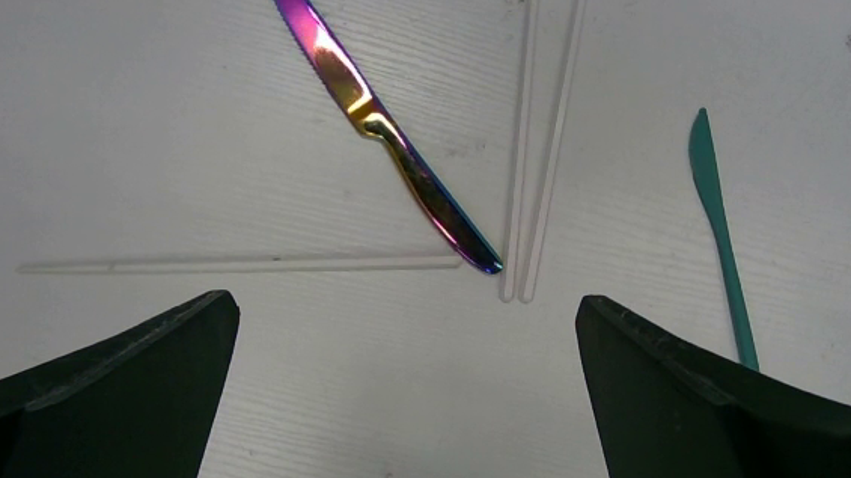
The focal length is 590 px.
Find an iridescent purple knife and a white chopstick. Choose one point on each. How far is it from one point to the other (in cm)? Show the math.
Iridescent purple knife: pixel (335, 67), depth ≈ 30.8 cm
White chopstick: pixel (542, 210), depth ≈ 31.5 cm
Difference in the image plane ≈ 13.3 cm
Depth difference = 31.5 - 30.8 = 0.7 cm
Total distance = sqrt(difference in the image plane^2 + depth difference^2) = sqrt(13.3^2 + 0.7^2) = 13.3 cm
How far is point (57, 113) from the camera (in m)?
0.301
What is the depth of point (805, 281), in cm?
32.6
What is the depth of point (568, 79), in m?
0.314
